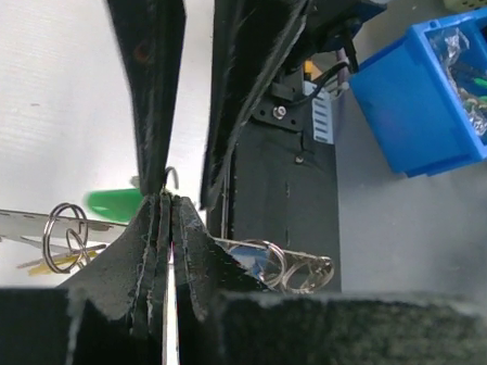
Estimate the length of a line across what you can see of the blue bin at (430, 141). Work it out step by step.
Real size: about 14.9 cm
Opposite edges: (416, 25), (486, 157)
Size in pixels = sqrt((486 - 416)^2 + (157 - 25)^2) = 149 px
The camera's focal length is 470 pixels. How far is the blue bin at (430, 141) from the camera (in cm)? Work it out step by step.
Distance from the camera = focal length * real size / size in pixels = 470 * 14.9 / 149 = 47.0 cm
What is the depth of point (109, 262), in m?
0.091
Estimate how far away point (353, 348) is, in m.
0.031
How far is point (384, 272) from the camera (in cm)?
51.0
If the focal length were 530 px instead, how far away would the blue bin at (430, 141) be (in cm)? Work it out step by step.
Distance from the camera = focal length * real size / size in pixels = 530 * 14.9 / 149 = 53.0 cm
